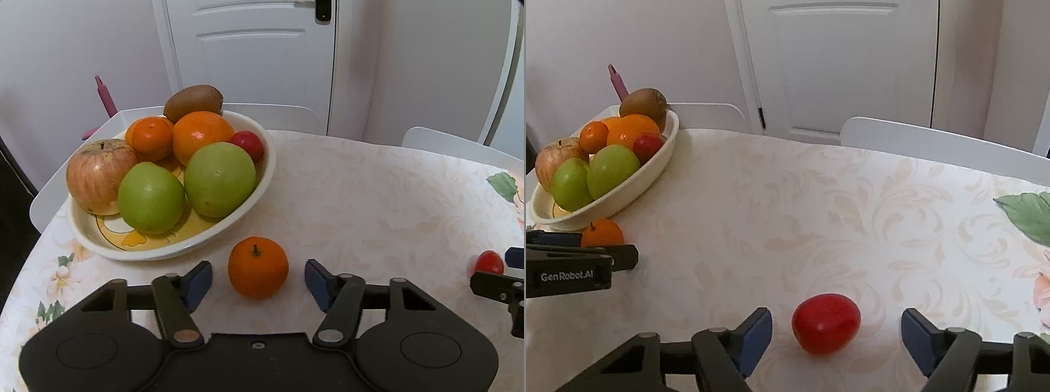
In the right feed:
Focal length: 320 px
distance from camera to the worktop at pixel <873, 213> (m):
0.23
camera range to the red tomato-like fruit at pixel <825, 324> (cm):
15
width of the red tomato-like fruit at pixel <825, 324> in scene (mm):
35
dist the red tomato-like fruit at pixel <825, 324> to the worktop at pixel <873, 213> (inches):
4
